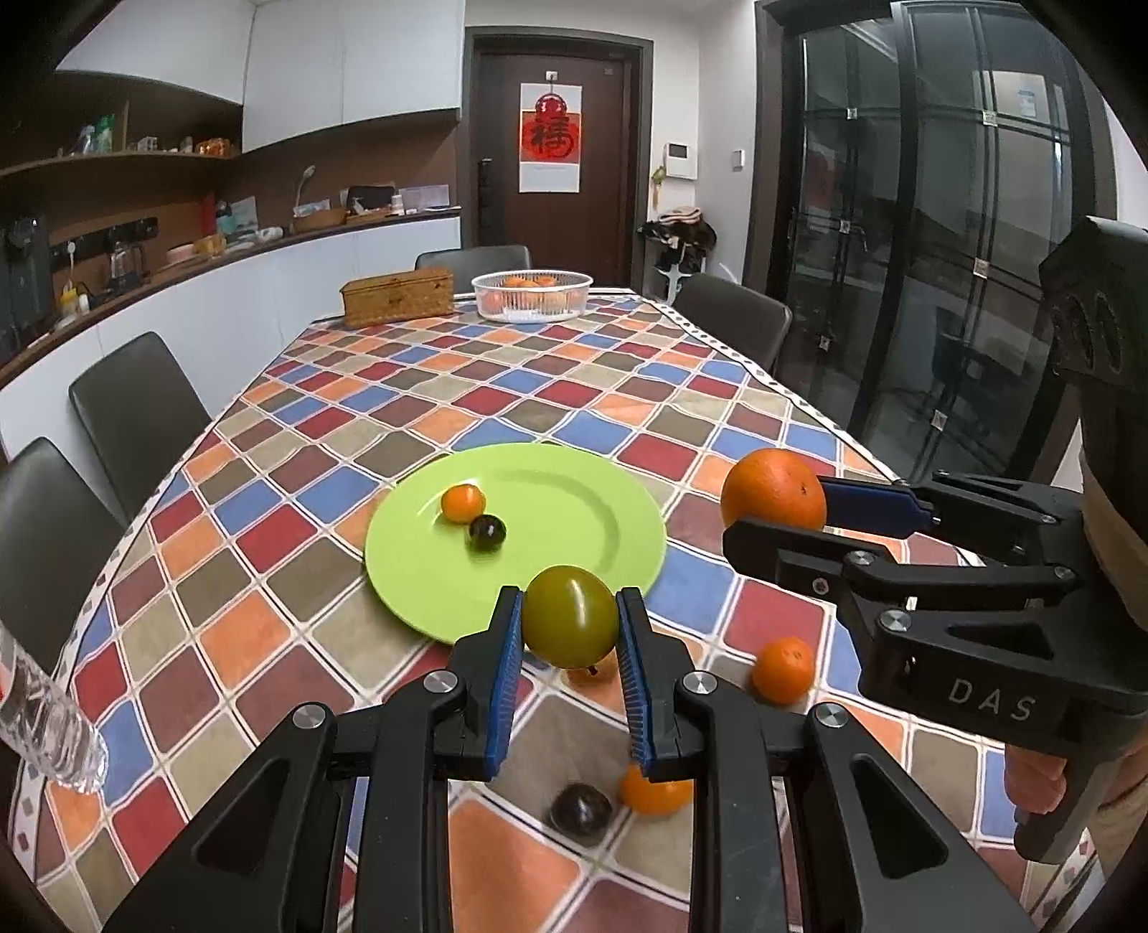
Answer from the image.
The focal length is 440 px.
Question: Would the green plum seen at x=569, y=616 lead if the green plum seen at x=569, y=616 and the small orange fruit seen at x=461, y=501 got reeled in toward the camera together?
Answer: yes

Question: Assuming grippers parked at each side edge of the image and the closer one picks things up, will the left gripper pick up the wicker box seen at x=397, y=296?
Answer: yes

